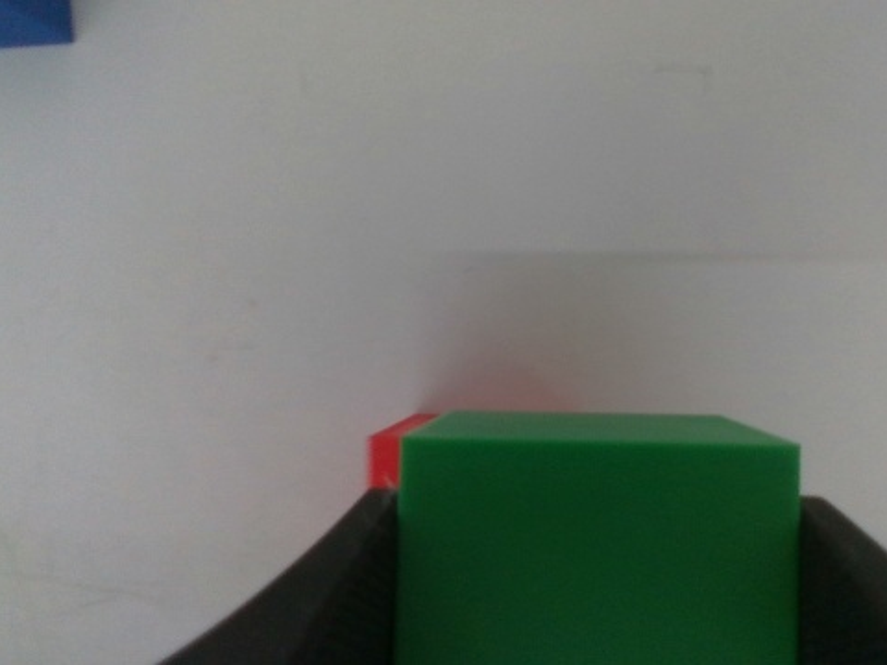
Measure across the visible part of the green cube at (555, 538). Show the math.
True span ≈ 5.2 cm
Endpoints: (400, 538), (797, 538)
Apparent span = 797 - 400 = 397 px
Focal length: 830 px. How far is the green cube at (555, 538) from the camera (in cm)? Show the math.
Depth = focal length · true span / apparent span = 830 · 5.2 / 397 = 10.9 cm
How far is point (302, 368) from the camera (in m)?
0.243
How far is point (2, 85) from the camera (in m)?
0.245
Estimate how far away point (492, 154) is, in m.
0.240
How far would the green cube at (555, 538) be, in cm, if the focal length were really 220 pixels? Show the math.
Depth = focal length · true span / apparent span = 220 · 5.2 / 397 = 2.9 cm
